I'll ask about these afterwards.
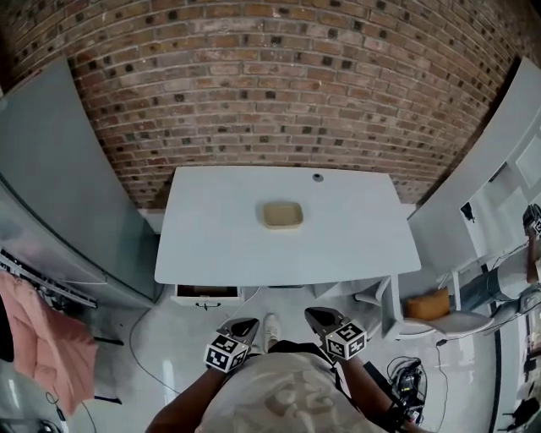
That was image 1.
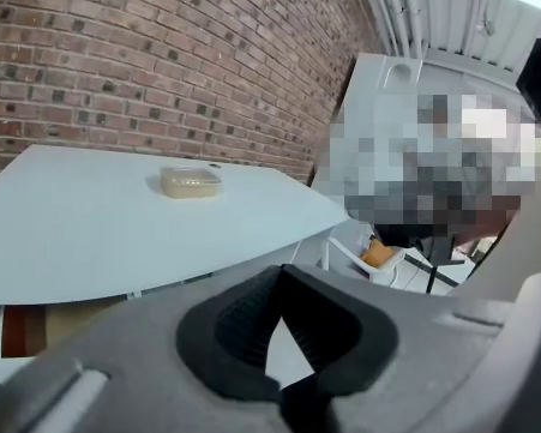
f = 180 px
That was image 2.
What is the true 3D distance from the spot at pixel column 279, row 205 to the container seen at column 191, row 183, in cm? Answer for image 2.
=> 29.7 centimetres
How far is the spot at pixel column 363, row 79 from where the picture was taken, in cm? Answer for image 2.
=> 111.0 centimetres
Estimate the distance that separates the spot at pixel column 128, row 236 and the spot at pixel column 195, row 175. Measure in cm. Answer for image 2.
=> 27.6 centimetres
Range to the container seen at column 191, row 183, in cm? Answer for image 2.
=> 45.4 centimetres
